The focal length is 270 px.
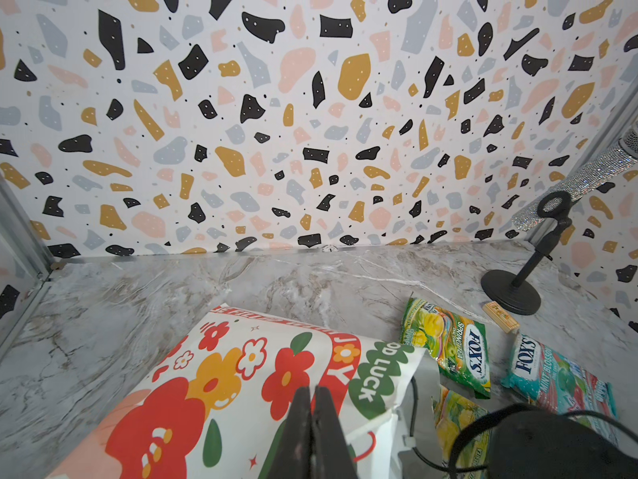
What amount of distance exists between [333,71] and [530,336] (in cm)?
57.7

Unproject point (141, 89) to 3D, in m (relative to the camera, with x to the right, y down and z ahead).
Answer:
(-0.264, -0.208, 0.406)

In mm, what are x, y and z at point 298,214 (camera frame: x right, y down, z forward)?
(-45, -50, 596)

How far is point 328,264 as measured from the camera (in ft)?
1.930

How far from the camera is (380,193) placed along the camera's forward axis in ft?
2.013

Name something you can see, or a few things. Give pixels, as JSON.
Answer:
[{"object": "paper bag", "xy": [203, 394]}]

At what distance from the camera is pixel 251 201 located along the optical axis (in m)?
0.552

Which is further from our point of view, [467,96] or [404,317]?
[467,96]

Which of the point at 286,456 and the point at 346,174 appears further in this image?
the point at 346,174

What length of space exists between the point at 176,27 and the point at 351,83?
10.56 inches

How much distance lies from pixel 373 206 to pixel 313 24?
34.3 centimetres

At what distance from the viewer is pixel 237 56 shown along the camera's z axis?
1.354 ft

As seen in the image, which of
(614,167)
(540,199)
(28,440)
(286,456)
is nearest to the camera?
(286,456)

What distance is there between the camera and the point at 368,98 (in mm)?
492

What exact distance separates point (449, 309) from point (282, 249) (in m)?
0.372

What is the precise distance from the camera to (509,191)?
692mm

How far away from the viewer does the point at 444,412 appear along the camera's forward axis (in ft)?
1.163

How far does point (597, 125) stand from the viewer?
2.065 feet
